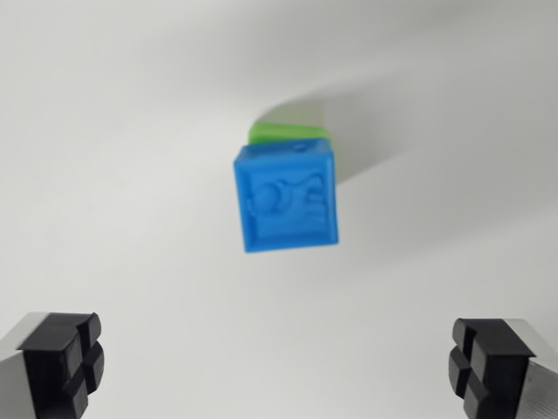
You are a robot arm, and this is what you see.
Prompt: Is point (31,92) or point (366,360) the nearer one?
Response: Point (31,92)

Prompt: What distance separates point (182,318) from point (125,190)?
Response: 11.9 centimetres

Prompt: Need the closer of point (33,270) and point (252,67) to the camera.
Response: Point (252,67)

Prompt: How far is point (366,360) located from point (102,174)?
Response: 27.1 centimetres

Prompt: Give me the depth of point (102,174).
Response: 34.2 centimetres

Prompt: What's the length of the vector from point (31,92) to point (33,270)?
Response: 14.4 centimetres

